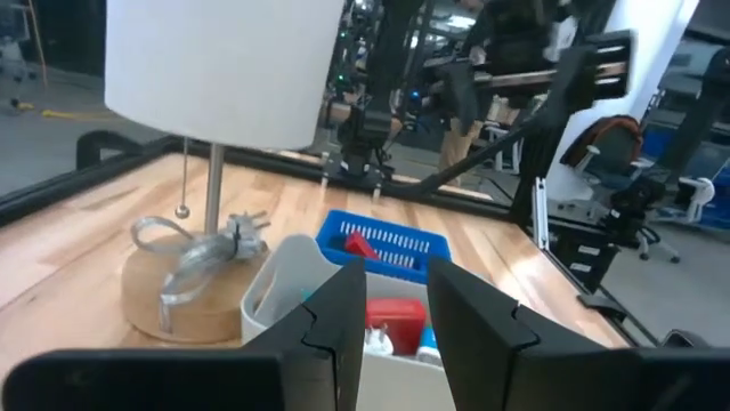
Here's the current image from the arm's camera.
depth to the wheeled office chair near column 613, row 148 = 383 cm
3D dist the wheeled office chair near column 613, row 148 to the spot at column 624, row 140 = 12 cm
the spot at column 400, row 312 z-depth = 33 cm
